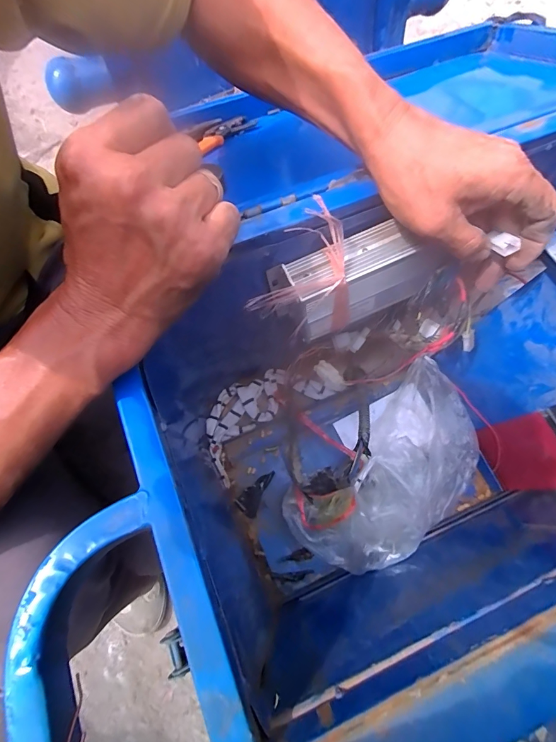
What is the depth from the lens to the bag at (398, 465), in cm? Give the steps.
Opposite edges: (460, 396), (308, 550)
Physical size parallel to the image plane ≈ 26.0 cm
Apparent size = √((460 − 308)² + (550 − 396)²) = 216 px
Focal length ≈ 370 px
Depth = focal length × physical size / apparent size = 370 × 26.0 / 216 = 44.5 cm
